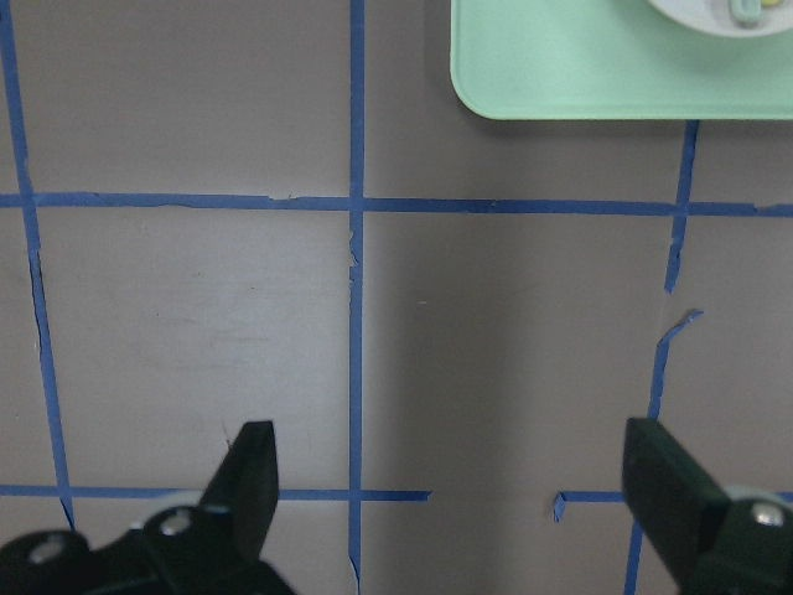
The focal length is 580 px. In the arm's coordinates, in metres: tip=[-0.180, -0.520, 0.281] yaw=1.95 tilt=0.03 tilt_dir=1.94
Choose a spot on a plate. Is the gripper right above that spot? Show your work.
Plate: pixel (711, 24)
Where the gripper would land: (418, 270)
Gap right in the image ~ 0.198 m
Gap up in the image ~ 0.167 m
Image right, in the arm's axes = (cos(yaw), sin(yaw)) = (cos(1.95), sin(1.95)) = (-0.370, 0.929)
Image up, in the arm's axes = (-sin(yaw), cos(yaw)) = (-0.929, -0.370)
Move = gap right * image right + gap up * image up = 0.198 * (-0.370, 0.929) + 0.167 * (-0.929, -0.370) = (-0.228, 0.122) m
Target = tip + move = (-0.180, -0.520) + (-0.228, 0.122) = (-0.408, -0.398) m
Distance to move = sqrt((-0.228)**2 + 0.122**2) = 0.259 m
Lined up (within 0.02 m)? 0.259 >= 0.02, so no
